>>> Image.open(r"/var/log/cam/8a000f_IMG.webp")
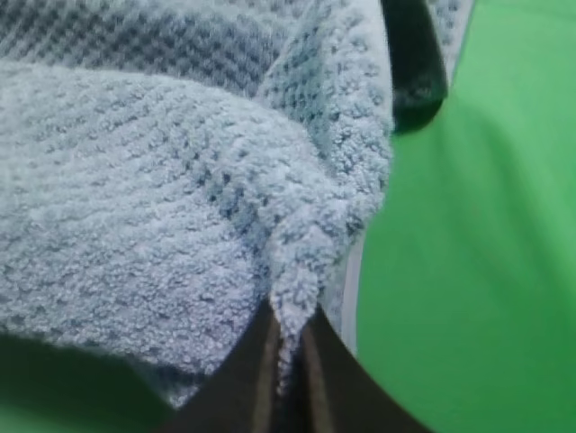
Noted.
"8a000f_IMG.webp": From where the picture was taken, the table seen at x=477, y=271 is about 11.8 inches away.
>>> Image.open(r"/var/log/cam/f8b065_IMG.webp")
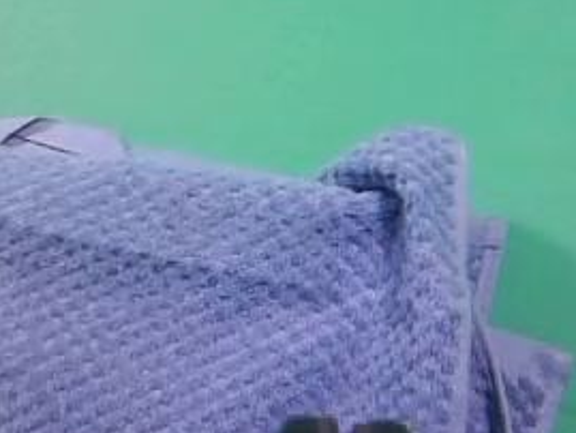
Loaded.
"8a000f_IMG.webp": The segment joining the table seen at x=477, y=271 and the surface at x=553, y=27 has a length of 5.5 inches.
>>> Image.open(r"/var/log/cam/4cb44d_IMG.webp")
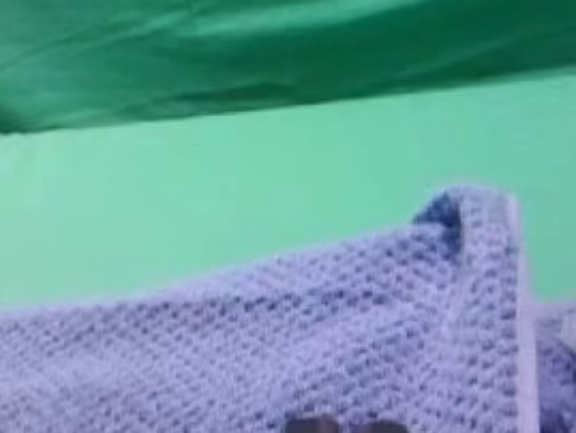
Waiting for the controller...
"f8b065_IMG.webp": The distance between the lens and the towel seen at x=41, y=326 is 19.4 inches.
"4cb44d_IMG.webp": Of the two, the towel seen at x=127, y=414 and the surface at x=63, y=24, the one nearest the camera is the towel seen at x=127, y=414.
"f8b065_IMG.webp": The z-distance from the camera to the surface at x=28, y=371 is 19.1 inches.
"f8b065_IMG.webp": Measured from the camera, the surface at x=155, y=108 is 22.2 inches away.
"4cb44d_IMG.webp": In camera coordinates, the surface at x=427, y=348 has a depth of 17.9 inches.
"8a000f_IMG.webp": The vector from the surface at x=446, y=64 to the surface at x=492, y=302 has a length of 5.1 inches.
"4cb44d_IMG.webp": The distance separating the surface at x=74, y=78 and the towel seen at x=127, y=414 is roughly 25.5 inches.
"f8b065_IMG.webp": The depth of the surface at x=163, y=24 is 22.9 inches.
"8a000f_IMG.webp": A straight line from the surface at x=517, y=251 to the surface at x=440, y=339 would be 2.5 inches long.
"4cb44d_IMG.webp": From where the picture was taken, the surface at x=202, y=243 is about 27.6 inches away.
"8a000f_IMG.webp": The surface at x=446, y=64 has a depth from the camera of 11.2 inches.
